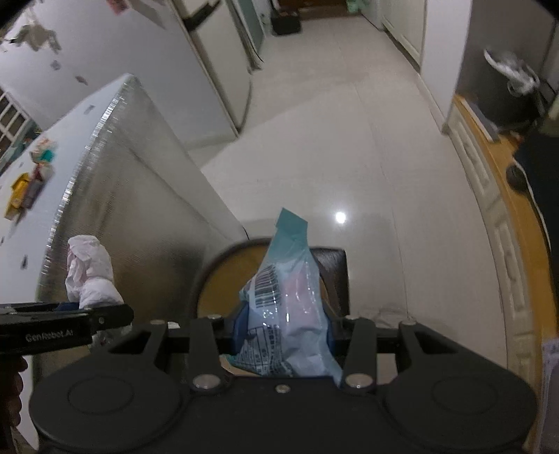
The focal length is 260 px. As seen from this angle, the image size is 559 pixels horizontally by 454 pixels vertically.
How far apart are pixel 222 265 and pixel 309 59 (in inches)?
67.92

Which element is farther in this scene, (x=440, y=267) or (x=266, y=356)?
(x=440, y=267)

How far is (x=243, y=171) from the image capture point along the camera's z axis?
1183 millimetres

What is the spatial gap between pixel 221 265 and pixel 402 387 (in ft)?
1.411

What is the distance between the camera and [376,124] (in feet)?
3.743

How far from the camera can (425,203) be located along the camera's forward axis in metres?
0.937

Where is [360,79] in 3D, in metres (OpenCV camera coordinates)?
(0.454, -0.986, 1.308)

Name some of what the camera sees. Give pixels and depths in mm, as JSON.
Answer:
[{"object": "blue packet", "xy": [285, 297], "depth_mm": 118}]

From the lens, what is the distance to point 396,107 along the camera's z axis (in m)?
1.166

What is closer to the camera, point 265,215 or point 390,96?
point 265,215

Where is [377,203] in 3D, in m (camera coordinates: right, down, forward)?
(0.364, -0.156, 0.982)

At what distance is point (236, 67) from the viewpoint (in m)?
1.186

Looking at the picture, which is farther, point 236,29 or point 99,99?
point 236,29

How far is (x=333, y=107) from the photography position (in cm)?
124.1

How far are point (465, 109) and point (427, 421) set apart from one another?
1186mm

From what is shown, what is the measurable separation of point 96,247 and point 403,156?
1166 millimetres

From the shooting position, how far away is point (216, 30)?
90.5 cm

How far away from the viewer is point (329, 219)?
99.7 cm
